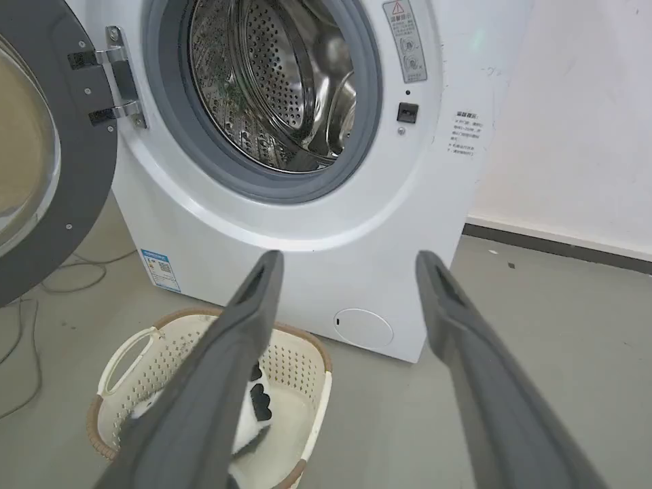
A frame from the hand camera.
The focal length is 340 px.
### At what distance from the camera does point (32,161) appear (centimeters)? Roughly is fine. Leave out the unit.
39

### At what distance from the camera does point (430,362) appear (centimeters)? Roughly is fine. Leave out the unit.
66

### At what distance from the camera does point (649,78) appear (centimeters)? Roughly is fine. Leave out the unit.
63

